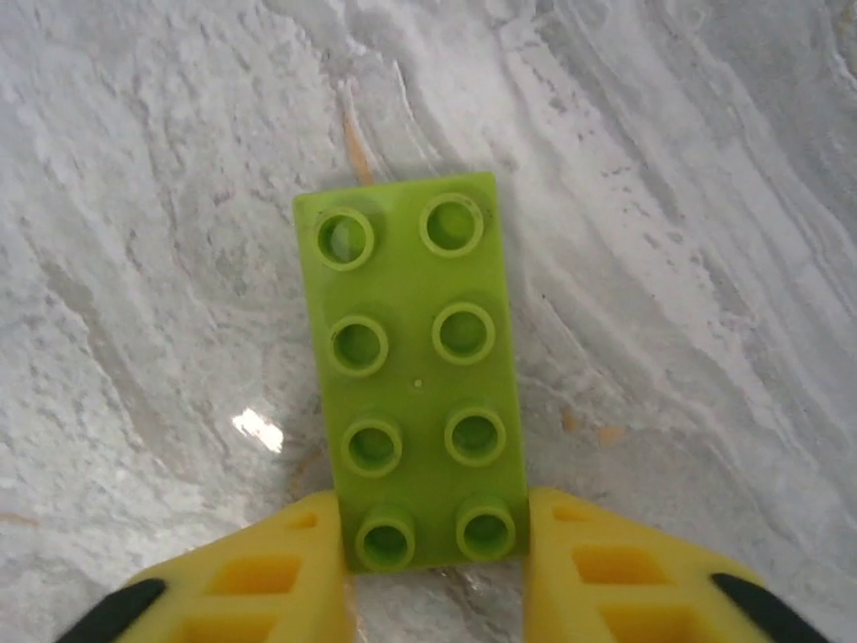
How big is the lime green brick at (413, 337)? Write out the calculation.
Real size ~ 6.3 cm
Edges: (393, 184), (443, 564)
Size in pixels = sqrt((443 - 393)**2 + (564 - 184)**2) = 383 px
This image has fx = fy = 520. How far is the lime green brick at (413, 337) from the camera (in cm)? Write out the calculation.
Depth = focal length * real size / size in pixels = 520 * 6.3 / 383 = 8.6 cm
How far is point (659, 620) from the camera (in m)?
0.058
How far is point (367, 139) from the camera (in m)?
0.088
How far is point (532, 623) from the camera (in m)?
0.068
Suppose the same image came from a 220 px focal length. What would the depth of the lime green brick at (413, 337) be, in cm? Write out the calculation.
Depth = focal length * real size / size in pixels = 220 * 6.3 / 383 = 3.6 cm
